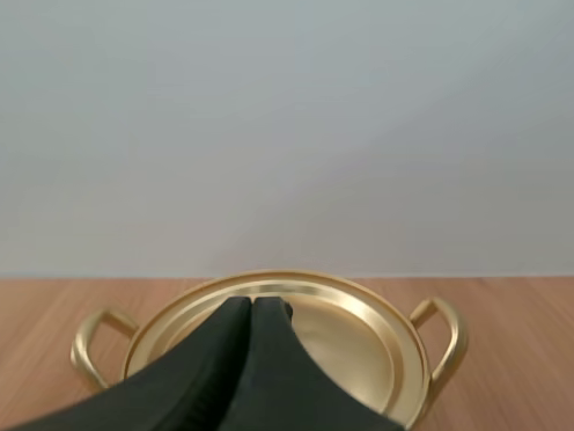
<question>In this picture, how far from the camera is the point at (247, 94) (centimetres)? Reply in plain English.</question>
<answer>Looks like 38.1 cm.</answer>
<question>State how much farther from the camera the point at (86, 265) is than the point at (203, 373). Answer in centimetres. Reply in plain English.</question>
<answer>37.3 cm behind.</answer>
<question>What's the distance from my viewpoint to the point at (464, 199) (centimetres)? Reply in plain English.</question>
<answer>I'd estimate 42.3 cm.</answer>
